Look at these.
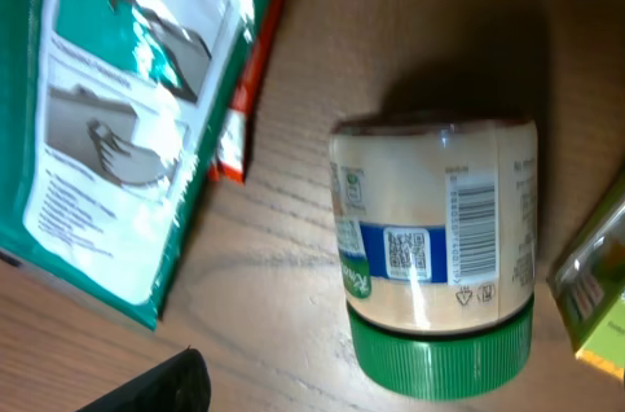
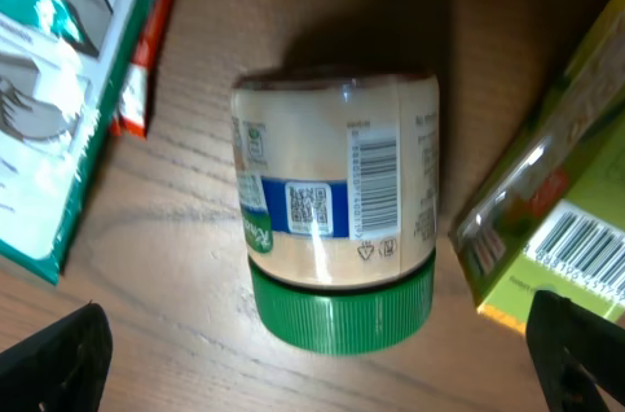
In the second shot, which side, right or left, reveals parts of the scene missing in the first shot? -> right
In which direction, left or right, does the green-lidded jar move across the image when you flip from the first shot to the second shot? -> left
